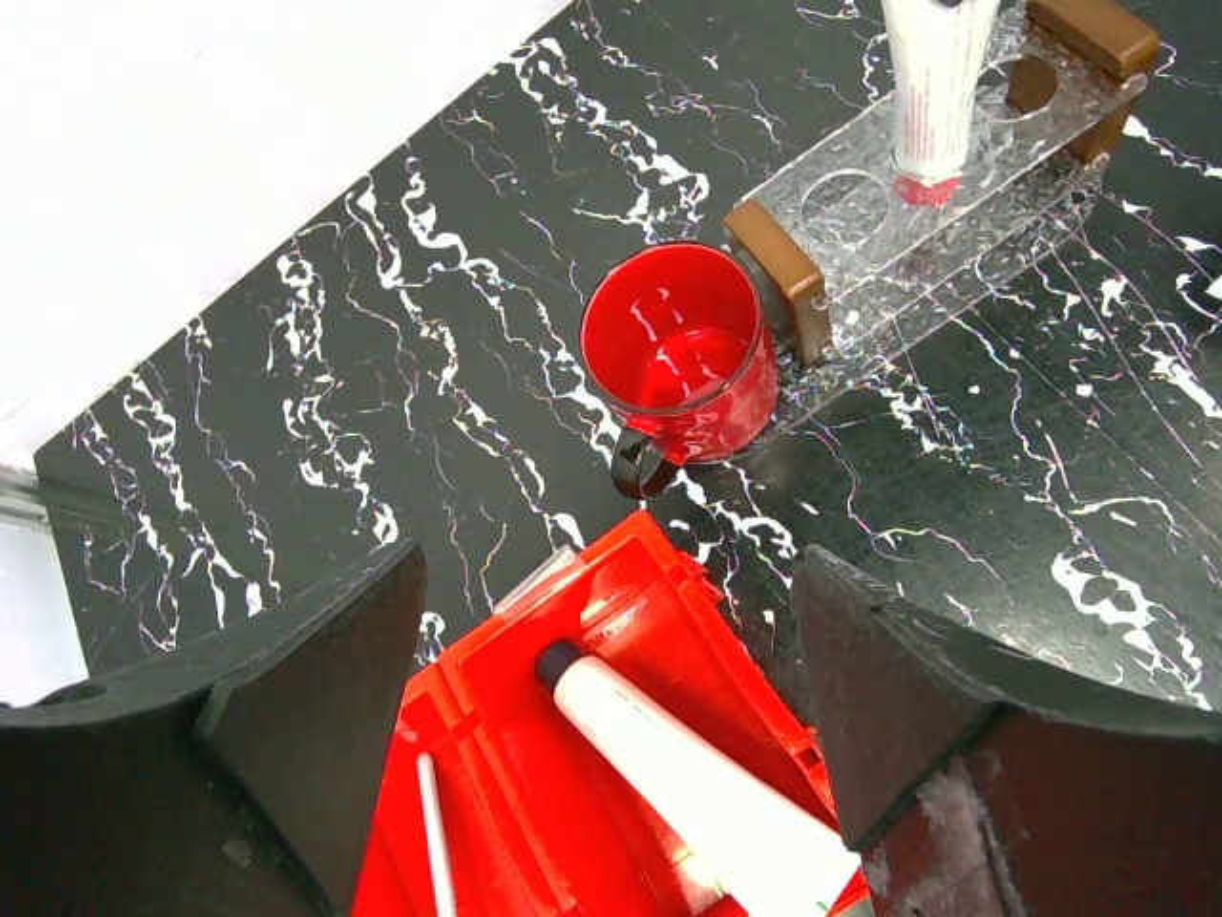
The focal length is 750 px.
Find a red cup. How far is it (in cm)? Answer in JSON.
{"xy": [676, 335], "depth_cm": 41.4}
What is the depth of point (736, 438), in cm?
38.2
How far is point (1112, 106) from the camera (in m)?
0.324
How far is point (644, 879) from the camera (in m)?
0.353
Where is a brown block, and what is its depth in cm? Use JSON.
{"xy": [787, 266], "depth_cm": 33.8}
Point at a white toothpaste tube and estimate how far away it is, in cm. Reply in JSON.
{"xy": [940, 37], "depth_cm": 27.9}
